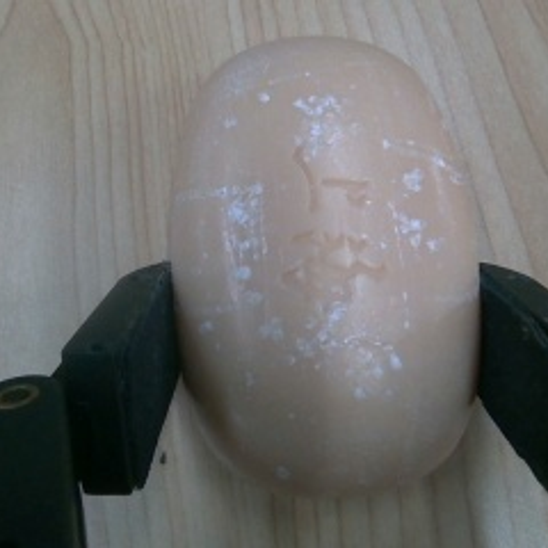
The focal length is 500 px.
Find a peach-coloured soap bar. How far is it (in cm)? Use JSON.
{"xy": [320, 229], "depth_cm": 7.3}
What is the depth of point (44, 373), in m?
0.11
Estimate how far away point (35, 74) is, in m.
0.12
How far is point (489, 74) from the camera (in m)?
0.12
